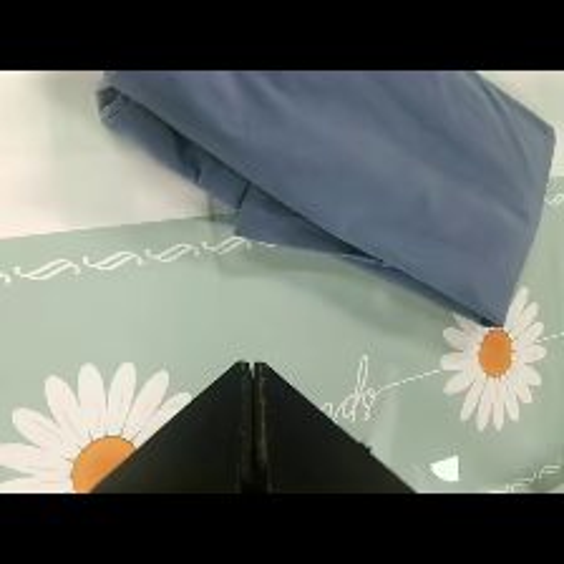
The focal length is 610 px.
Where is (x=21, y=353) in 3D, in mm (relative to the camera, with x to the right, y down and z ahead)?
(-121, 31, 305)

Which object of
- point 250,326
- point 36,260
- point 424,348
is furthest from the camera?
point 424,348

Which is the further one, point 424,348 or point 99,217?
point 424,348

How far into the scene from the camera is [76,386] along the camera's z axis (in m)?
0.318

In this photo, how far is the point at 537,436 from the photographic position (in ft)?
1.629

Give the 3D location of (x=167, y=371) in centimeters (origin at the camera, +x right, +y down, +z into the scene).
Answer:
(-5.4, 4.5, 34.3)

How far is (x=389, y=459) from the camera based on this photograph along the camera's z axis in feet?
1.382

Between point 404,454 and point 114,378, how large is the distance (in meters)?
0.217

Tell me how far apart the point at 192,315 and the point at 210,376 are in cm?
3.7

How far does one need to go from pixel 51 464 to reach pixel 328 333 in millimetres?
184

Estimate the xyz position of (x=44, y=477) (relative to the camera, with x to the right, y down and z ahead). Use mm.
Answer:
(-112, 95, 310)

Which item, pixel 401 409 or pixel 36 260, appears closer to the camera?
pixel 36 260

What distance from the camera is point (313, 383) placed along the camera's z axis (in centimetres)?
39.0

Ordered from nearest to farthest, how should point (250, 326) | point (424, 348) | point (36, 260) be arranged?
point (36, 260) → point (250, 326) → point (424, 348)

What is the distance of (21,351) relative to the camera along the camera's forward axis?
305 millimetres

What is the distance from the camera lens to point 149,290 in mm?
338

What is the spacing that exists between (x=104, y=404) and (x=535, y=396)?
0.352 meters

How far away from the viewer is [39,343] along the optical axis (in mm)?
309

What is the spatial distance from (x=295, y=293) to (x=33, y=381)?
0.163 m

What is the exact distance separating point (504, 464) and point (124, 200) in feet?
1.174

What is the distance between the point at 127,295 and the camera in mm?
331

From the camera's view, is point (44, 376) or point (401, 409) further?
point (401, 409)

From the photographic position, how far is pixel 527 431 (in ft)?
1.610
